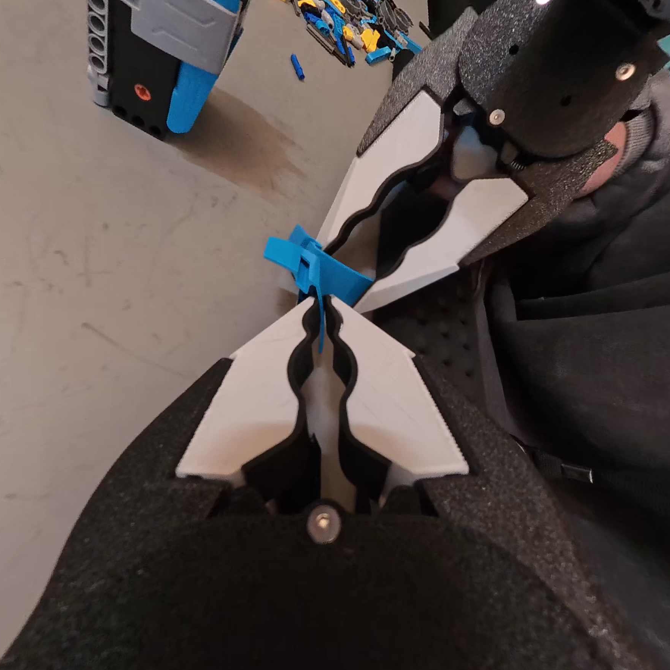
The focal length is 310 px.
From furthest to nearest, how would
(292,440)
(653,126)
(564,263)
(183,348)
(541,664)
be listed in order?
(564,263)
(653,126)
(183,348)
(292,440)
(541,664)

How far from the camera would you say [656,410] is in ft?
0.637

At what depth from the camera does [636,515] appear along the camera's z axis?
19.5 cm

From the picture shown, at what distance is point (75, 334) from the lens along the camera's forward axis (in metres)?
0.114

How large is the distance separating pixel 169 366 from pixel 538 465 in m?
0.246

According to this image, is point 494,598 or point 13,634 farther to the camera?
point 13,634

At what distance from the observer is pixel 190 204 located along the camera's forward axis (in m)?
0.159

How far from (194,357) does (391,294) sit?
0.341 ft

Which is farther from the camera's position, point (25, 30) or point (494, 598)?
point (25, 30)

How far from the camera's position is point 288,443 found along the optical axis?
70 millimetres

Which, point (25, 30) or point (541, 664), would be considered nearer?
point (541, 664)

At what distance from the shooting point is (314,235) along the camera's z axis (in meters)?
0.205

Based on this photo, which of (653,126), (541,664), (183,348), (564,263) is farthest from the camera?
(564,263)

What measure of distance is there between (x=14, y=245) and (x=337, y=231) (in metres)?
0.135

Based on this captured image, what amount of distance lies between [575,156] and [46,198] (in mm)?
222

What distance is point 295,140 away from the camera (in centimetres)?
22.7

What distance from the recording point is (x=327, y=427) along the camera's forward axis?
0.535 feet

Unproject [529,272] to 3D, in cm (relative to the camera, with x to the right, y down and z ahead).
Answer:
(20.2, -6.6, 32.3)

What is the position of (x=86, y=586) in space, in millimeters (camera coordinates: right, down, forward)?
(-39, 39, 48)

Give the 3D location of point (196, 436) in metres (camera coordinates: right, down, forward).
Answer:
(-0.032, 0.023, 0.070)

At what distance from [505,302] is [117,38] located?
0.338 meters

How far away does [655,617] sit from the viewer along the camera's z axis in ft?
0.572

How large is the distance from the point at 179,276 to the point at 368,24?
0.441m
